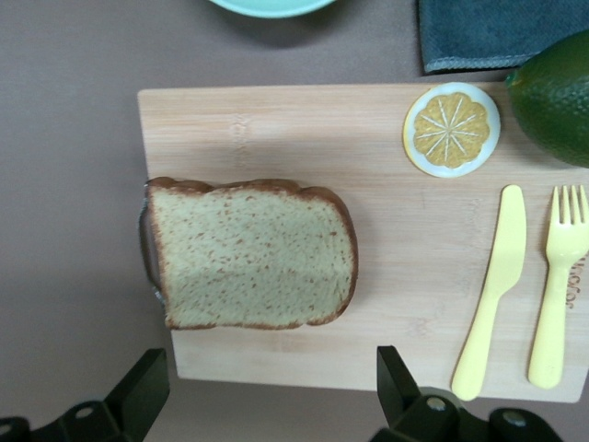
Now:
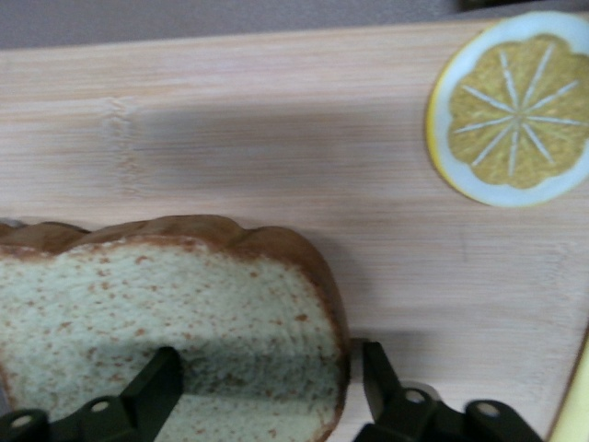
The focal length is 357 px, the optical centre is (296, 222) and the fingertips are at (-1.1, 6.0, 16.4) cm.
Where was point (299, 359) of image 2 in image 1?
[330, 259]
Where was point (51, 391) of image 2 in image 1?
[186, 276]
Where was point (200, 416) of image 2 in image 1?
[269, 297]
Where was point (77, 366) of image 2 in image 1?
[202, 261]
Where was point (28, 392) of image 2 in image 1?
[173, 275]
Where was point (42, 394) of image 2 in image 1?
[180, 277]
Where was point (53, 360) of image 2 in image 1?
[190, 256]
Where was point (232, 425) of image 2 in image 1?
[288, 302]
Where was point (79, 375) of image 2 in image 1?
[202, 266]
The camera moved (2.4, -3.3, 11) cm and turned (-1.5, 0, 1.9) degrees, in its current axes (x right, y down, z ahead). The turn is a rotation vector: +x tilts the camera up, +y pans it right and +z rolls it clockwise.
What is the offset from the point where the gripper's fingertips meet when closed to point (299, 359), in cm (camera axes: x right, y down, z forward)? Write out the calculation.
Match in image 1: (330, 259)
Lens distortion: small
Corrected for the turn = (330, 259) rotated by (1.5, 0, -1.9) degrees = (331, 248)
Disparity in y = 248 − 359 = -111 px
Pixels from centre = 248 − 222 = 26 px
Depth = (focal length × move down − pixels from centre × move ahead) ÷ disparity = (357 × (-3.3) − 26 × 11) ÷ (-111) = (-1178.1 − 286) ÷ (-111) = -1464.1 ÷ (-111) = 13.2 cm
Right of the camera = (x − centre x) × depth ÷ focal length = (299 − 296) × 13.2 ÷ 357 = 0.1 cm
Down from the camera = (y − centre y) × depth ÷ focal length = (359 − 222) × 13.2 ÷ 357 = 5.1 cm
Offset = (right, down, depth) − fingertips = (0.1, 5.1, 13.2) − (-1.1, 6.0, 16.4) = (1.2, -0.9, -3.2) cm
Is that point where the fingertips would close? maybe
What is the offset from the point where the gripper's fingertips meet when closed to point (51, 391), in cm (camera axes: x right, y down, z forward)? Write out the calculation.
Match in image 1: (186, 276)
Lens distortion: small
Corrected for the turn = (186, 276) rotated by (1.5, 0, -1.9) degrees = (188, 270)
Disparity in x = 188 − 51 = 137 px
Pixels from centre = 188 − 296 = -108 px
Depth = (focal length × move right − pixels from centre × move ahead) ÷ disparity = (357 × 2.4 − (-108) × 11) ÷ 137 = (856.8 − (-1188)) ÷ 137 = 2044.8 ÷ 137 = 14.9 cm
Right of the camera = (x − centre x) × depth ÷ focal length = (51 − 296) × 14.9 ÷ 357 = -10.2 cm
Down from the camera = (y − centre y) × depth ÷ focal length = (391 − 222) × 14.9 ÷ 357 = 7.1 cm
Offset = (right, down, depth) − fingertips = (-10.2, 7.1, 14.9) − (-1.1, 6.0, 16.4) = (-9.1, 1.1, -1.5) cm
Is that point where the fingertips would close? no
